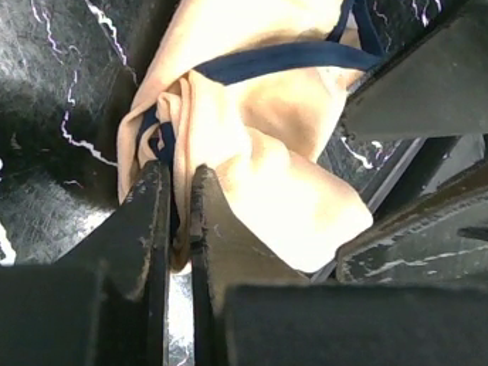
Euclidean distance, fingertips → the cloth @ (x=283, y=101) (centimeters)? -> Close to 4.6 centimeters.
